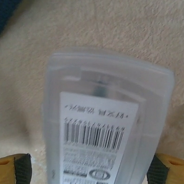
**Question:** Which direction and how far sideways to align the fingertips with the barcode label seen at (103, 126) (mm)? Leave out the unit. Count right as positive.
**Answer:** 5

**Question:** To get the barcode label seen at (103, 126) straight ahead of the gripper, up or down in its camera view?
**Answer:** up

